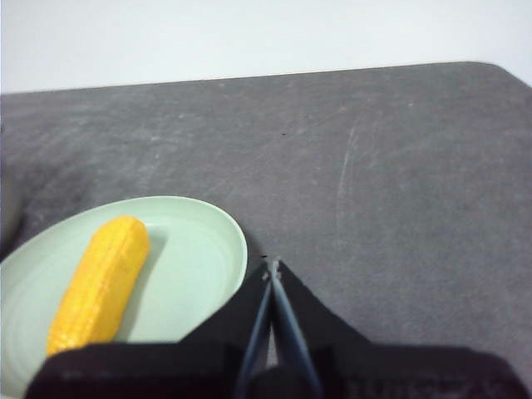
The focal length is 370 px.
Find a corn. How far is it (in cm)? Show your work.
Position in the image: (98, 291)
Edge pixels: (72, 278), (126, 301)
Size in the image = sqrt((126 - 72)^2 + (301 - 278)^2) = 59 px
Physical size: about 3.9 cm
Depth = focal length * physical size / size in the image = 370 * 3.9 / 59 = 24.5 cm
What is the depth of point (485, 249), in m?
0.295
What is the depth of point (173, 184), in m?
0.424
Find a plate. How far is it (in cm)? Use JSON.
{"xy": [193, 270], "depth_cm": 30.1}
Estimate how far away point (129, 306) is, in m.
0.278
